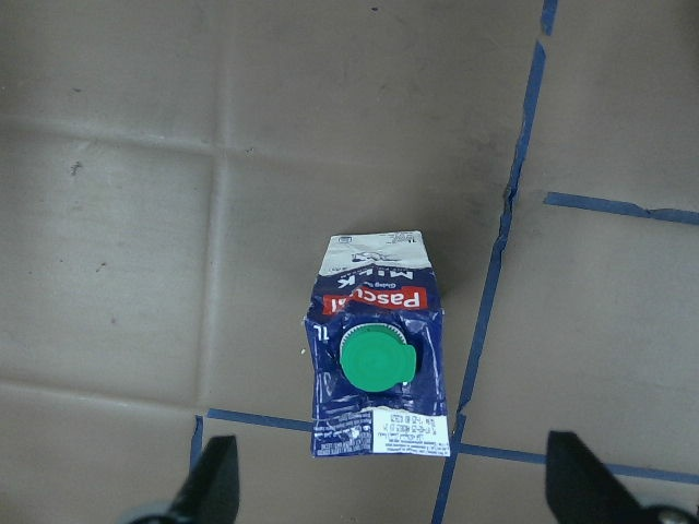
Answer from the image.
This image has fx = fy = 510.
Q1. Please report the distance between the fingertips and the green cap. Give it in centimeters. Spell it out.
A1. Eight centimetres.

